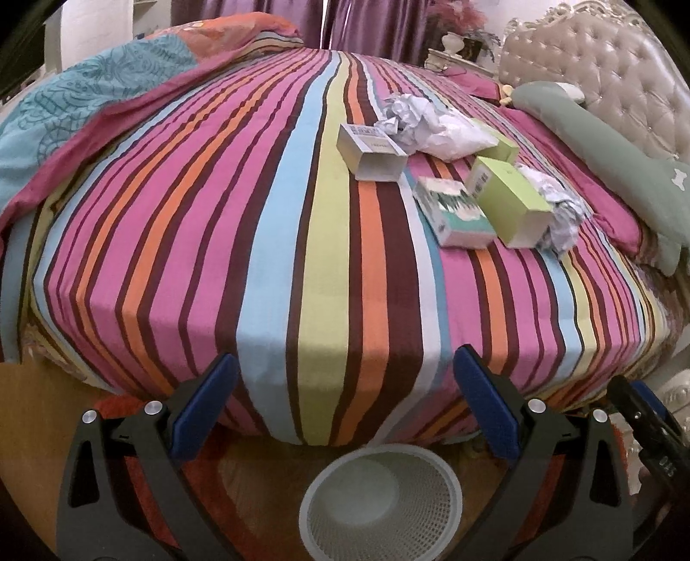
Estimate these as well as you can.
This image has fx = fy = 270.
quick q: the spot at (323, 89) under 0.2m from the cam?
A: Yes
B: No
Answer:
B
Checking: how far is the spot at (338, 239) from my camera right now?
A: 0.046m
B: 0.388m
C: 0.094m
D: 0.191m
Answer:
D
How far is the spot at (487, 196) from me, looking through this camera?
A: 0.802m
B: 0.425m
C: 0.225m
Answer:
C
what is distance of the spot at (214, 392) to the camera
A: 0.084m
B: 0.137m
Answer:
A
Give me the depth of the spot at (308, 438).
A: 0.278m
B: 0.893m
C: 0.499m
D: 1.599m
Answer:
A
